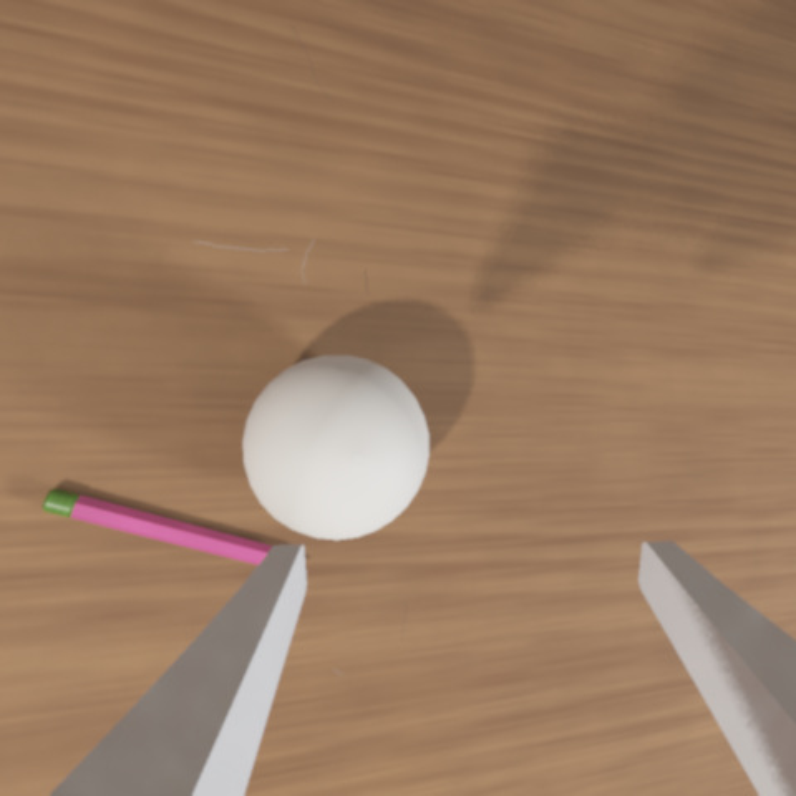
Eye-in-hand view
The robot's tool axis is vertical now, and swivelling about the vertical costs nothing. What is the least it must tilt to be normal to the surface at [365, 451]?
8°.
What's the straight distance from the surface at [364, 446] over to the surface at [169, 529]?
9.2 cm.
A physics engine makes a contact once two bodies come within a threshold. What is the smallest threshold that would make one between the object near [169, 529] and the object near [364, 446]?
2.4 cm.
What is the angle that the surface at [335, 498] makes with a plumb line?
66°.
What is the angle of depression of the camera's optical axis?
73°.
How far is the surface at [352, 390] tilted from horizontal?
40°.
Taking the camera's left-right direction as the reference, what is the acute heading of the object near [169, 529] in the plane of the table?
21°.
